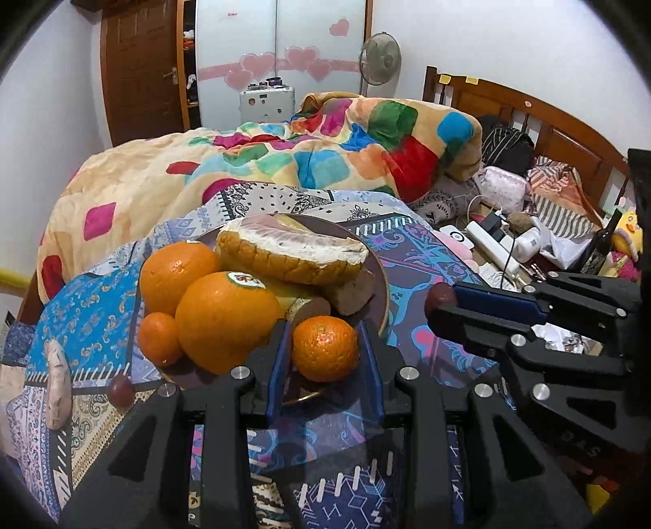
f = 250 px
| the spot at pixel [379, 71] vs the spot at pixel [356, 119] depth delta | 636 mm. |
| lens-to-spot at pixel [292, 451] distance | 109 mm. |
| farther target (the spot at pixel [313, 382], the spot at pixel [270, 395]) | The spot at pixel [313, 382]. |
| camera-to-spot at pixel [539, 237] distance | 505 mm. |
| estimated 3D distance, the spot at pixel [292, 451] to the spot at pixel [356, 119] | 783 mm. |
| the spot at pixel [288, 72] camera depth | 1520 mm. |
